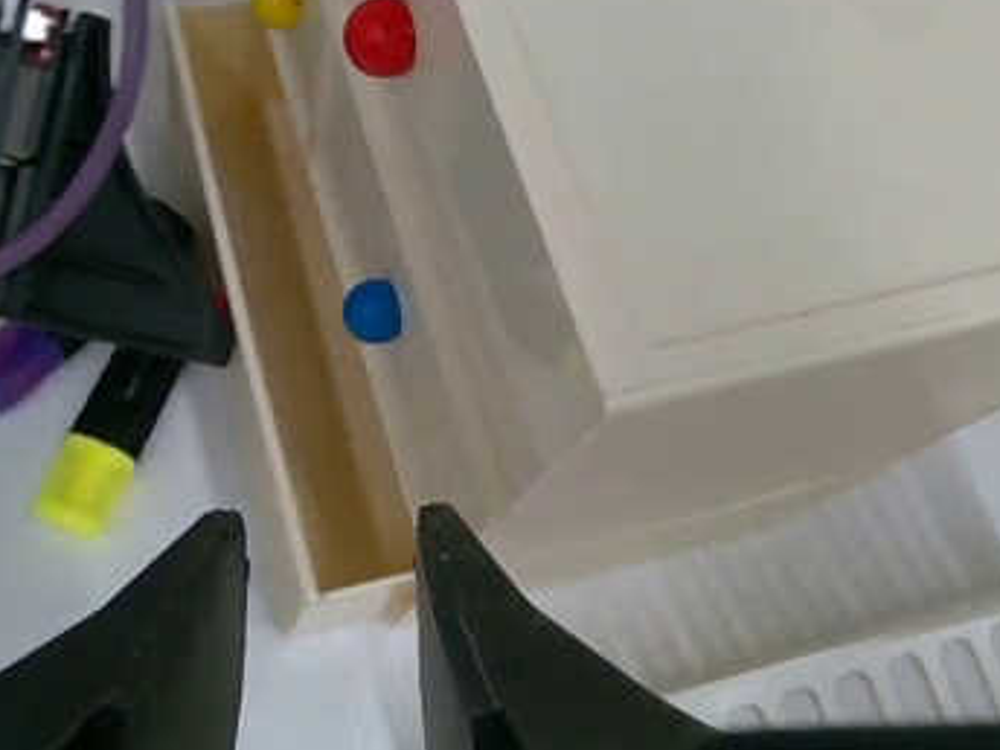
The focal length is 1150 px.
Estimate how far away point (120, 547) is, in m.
0.417
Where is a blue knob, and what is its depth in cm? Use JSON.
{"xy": [370, 312], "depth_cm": 32.6}
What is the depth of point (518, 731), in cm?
7.7
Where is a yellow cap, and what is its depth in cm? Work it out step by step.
Pixel: (85, 481)
Opposite edges: (65, 530), (103, 443)
Span in pixels = sqrt((103 - 65)^2 + (530 - 443)^2) = 95 px
Real span ≈ 3.4 cm
Depth = focal length * real span / span in pixels = 1150 * 3.4 / 95 = 41.2 cm
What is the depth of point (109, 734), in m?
0.079
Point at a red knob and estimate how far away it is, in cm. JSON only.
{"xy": [382, 30], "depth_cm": 26.3}
